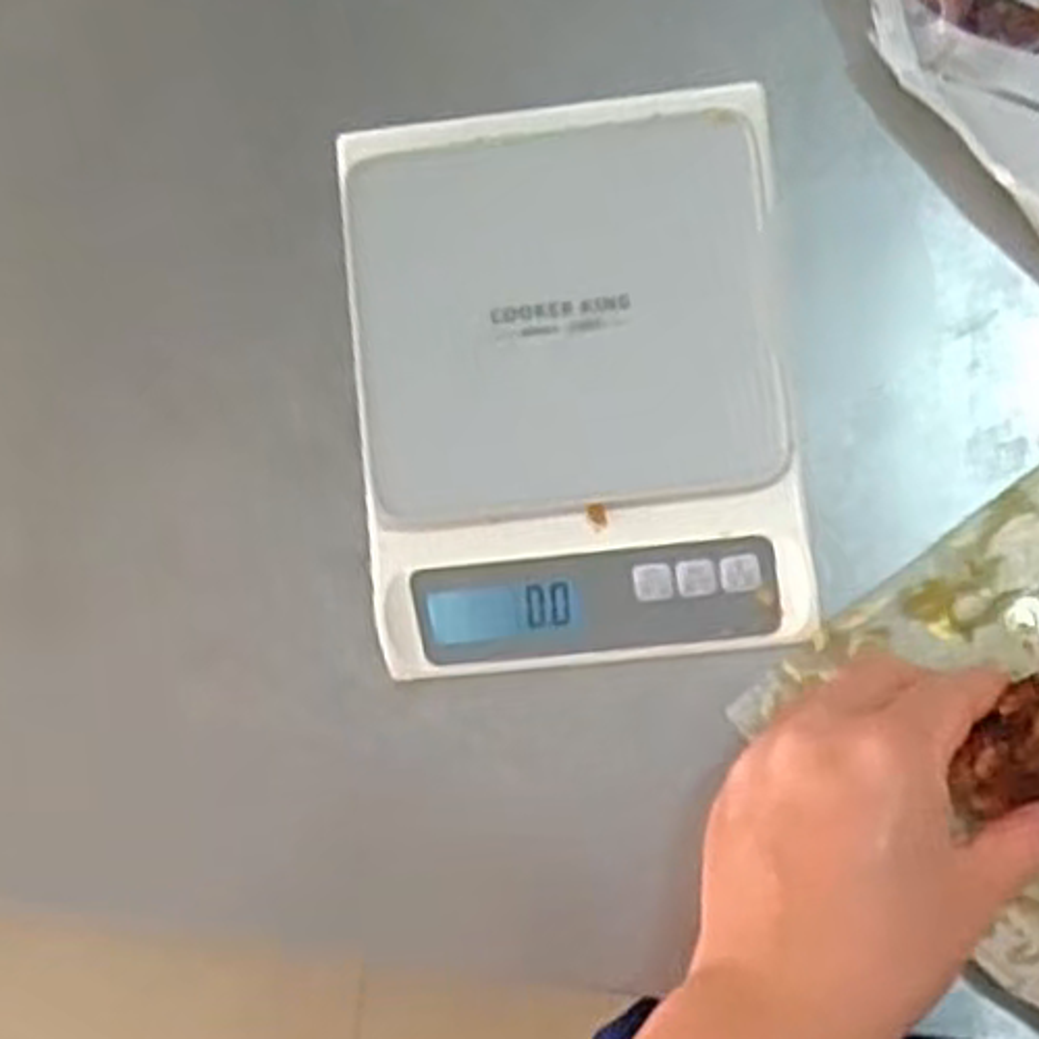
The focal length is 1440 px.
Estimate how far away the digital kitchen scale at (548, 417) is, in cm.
48.5
